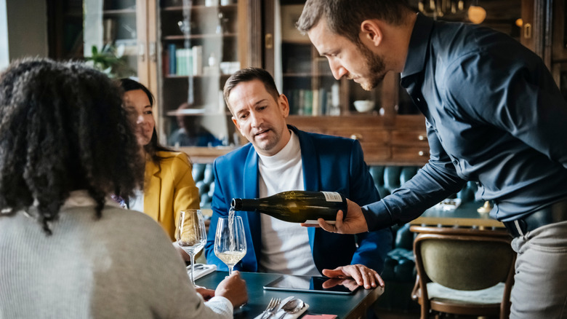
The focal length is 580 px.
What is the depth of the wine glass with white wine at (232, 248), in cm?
142.2
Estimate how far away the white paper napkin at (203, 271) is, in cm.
164.8
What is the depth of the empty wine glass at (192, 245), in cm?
140.9
